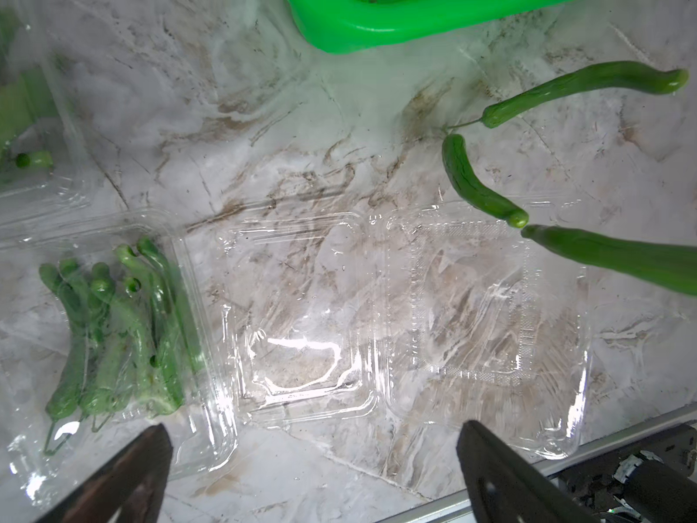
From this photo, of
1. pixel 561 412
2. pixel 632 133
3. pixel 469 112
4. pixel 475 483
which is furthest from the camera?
pixel 561 412

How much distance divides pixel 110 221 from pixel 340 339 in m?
0.21

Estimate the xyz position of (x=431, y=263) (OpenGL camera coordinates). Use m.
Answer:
(0.078, -0.002, -0.293)

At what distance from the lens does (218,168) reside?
8.94 inches

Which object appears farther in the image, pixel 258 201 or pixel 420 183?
pixel 420 183

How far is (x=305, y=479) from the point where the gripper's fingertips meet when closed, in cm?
24.4

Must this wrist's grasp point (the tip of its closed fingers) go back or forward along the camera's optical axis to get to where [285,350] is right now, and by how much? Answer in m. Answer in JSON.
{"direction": "forward", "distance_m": 0.168}

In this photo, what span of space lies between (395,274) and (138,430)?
263 millimetres

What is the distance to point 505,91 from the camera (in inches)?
11.50

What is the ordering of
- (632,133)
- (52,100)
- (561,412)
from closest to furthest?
(52,100)
(632,133)
(561,412)

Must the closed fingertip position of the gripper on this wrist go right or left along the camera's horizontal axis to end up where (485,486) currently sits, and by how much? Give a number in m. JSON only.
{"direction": "right", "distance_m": 0.048}

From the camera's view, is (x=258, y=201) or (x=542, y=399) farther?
(x=542, y=399)

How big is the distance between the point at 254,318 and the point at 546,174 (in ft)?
1.02

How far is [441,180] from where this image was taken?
0.28 metres

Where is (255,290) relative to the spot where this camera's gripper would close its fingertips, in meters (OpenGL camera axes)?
(-0.071, 0.029, -0.154)

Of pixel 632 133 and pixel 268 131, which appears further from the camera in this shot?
pixel 632 133

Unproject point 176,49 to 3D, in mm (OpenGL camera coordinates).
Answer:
(-129, 147, -209)

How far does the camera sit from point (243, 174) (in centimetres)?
23.3

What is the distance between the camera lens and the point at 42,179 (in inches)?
7.55

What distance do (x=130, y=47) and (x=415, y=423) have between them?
394 mm

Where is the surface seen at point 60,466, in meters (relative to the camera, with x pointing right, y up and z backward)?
(-0.244, -0.162, -0.217)

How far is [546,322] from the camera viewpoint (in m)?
0.34

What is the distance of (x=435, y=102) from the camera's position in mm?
274

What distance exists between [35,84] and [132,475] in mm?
244

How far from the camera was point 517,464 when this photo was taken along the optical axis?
0.252 ft

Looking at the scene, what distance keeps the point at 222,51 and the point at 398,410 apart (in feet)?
1.11

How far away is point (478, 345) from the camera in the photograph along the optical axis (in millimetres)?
320
